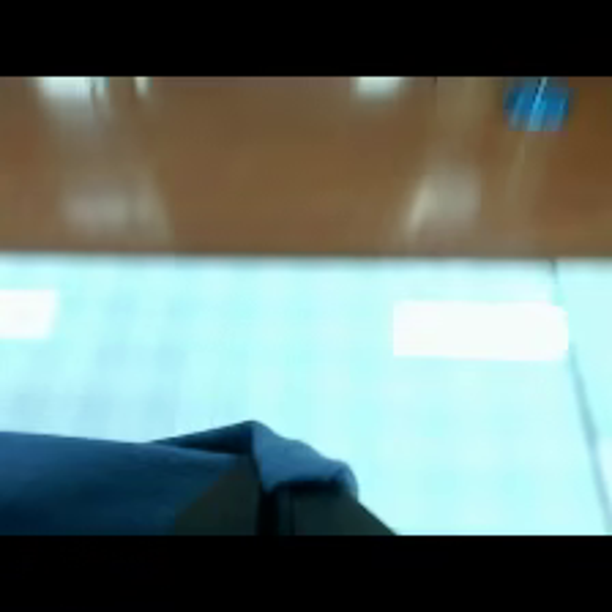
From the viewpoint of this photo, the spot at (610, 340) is 729 mm away.
